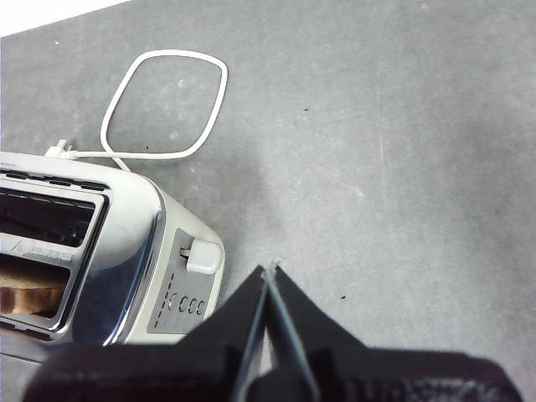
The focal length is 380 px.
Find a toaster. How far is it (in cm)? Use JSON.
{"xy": [126, 269], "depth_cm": 27.7}
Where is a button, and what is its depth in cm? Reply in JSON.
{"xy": [204, 256], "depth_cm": 31.5}
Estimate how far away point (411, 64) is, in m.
0.501
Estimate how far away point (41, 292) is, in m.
0.275
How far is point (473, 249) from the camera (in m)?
0.409
